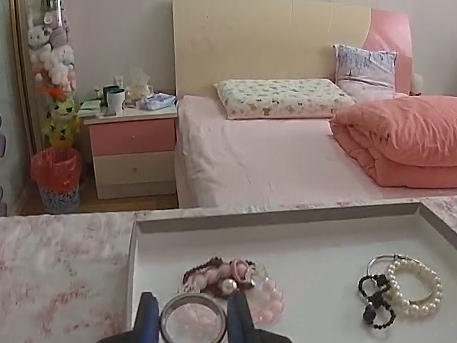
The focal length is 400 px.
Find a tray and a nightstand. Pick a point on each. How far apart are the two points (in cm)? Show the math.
Tray: at (316, 254), depth ≈ 38.7 cm
Nightstand: at (131, 145), depth ≈ 200.1 cm
Gap across the image ≈ 56.7 cm
Depth gap = 200.1 − 38.7 = 161.4 cm
Straight-line distance = √(gap across the image² + depth gap²) = √(56.7² + 161.4²) = 171.1 cm
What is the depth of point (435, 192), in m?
1.180
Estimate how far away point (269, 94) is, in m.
1.892
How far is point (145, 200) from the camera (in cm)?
209.0
